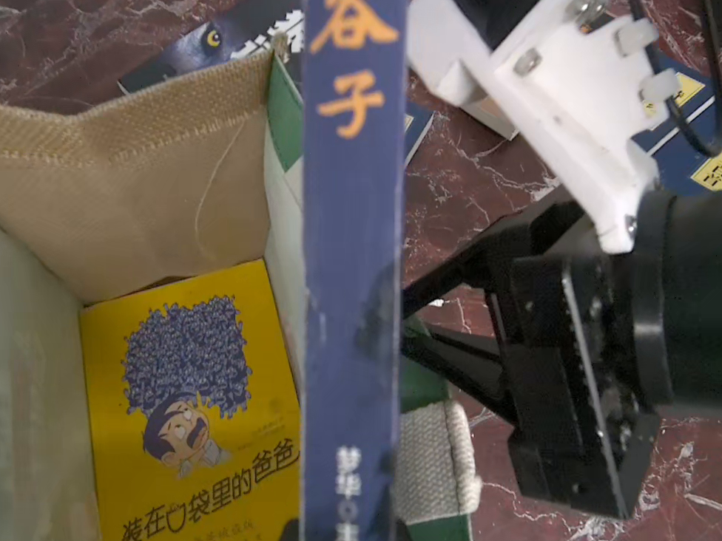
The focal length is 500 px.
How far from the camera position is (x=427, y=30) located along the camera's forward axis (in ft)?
0.470

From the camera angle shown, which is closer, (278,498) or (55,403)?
(55,403)

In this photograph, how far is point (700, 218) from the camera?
12.7 cm

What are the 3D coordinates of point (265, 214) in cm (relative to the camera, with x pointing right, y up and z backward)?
(-6.4, 3.5, -32.6)

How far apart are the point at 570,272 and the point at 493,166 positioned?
0.397m

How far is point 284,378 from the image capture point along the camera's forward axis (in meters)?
0.361

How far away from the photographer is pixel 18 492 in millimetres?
228

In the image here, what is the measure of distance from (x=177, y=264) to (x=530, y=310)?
27.3 cm

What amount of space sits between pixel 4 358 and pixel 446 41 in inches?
9.62

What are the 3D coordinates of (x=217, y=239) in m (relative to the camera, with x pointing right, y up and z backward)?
(-0.097, 0.020, -0.331)

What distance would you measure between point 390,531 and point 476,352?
0.136 meters

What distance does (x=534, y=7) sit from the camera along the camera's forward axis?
129 millimetres

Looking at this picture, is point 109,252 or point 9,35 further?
point 9,35

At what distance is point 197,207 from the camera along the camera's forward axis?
284 mm

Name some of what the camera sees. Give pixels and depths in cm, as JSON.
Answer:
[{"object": "orange brush-lettered title", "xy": [353, 99], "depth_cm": 5.4}, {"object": "cartoon cover", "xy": [189, 431], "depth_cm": 34.3}]

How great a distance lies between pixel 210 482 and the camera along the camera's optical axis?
1.094 feet

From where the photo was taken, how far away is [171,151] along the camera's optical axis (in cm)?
23.4

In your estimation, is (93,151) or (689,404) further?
(93,151)
